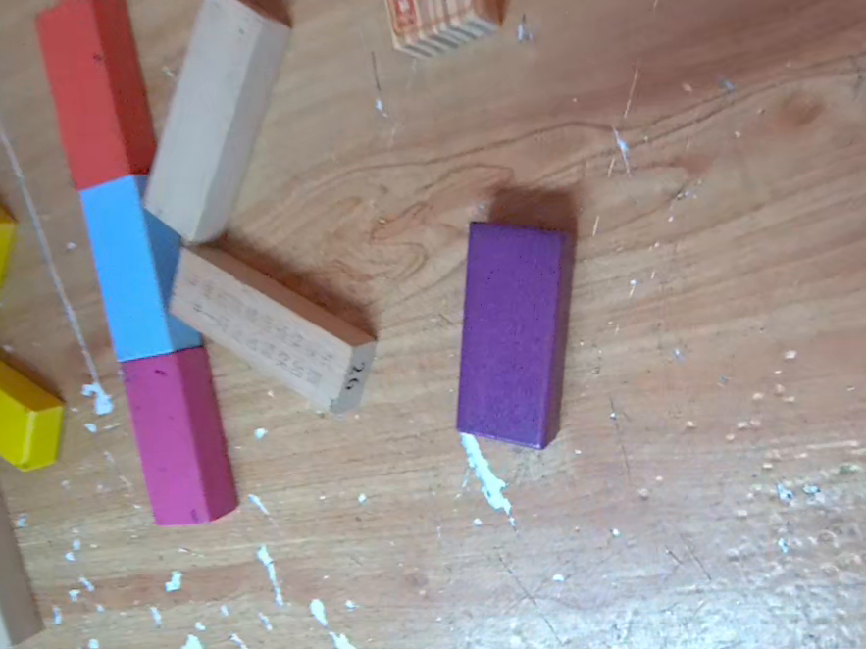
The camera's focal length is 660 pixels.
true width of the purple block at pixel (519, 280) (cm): 3.1
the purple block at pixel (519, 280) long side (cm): 5.8
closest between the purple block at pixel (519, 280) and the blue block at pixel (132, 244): purple block
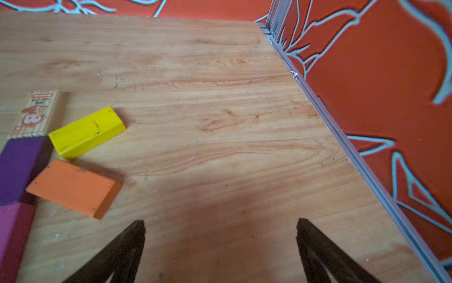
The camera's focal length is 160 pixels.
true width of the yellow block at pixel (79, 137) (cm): 3.2
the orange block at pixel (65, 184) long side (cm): 6.5
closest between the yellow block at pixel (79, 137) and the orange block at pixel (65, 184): orange block
